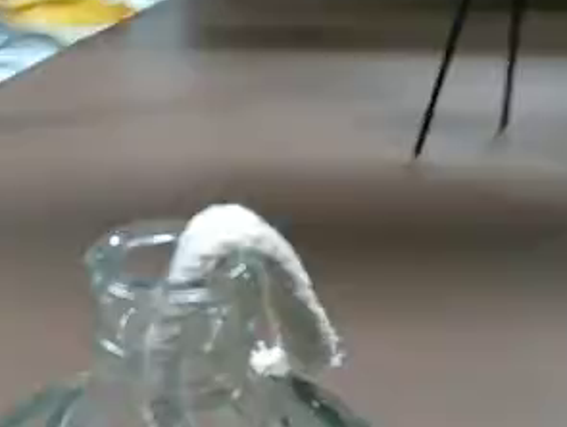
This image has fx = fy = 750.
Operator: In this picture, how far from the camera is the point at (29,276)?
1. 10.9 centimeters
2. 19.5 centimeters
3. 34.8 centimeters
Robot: 3. 34.8 centimeters
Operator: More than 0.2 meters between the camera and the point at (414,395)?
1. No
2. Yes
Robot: 2. Yes
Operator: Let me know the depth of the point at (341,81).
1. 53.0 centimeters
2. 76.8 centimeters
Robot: 2. 76.8 centimeters
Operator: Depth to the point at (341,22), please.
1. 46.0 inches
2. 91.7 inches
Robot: 1. 46.0 inches
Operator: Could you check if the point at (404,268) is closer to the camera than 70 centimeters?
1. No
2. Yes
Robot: 2. Yes
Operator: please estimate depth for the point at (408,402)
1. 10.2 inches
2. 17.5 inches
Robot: 1. 10.2 inches
